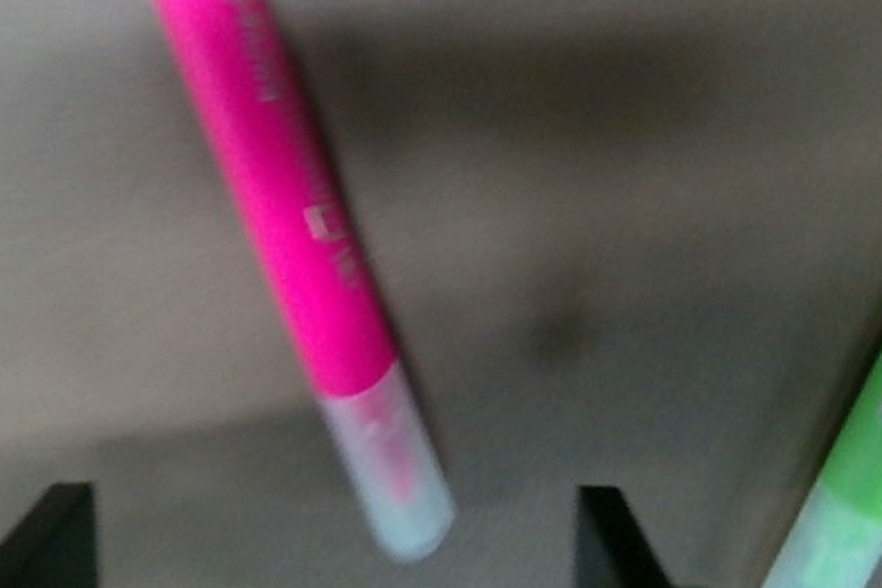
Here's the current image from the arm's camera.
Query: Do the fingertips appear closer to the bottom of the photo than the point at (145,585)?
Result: No.
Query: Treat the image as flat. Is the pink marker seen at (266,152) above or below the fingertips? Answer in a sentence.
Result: The pink marker seen at (266,152) appears above the fingertips in the image.
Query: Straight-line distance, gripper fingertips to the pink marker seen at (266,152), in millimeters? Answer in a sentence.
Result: The straight-line distance between the gripper tips and the pink marker seen at (266,152) is 72 mm.
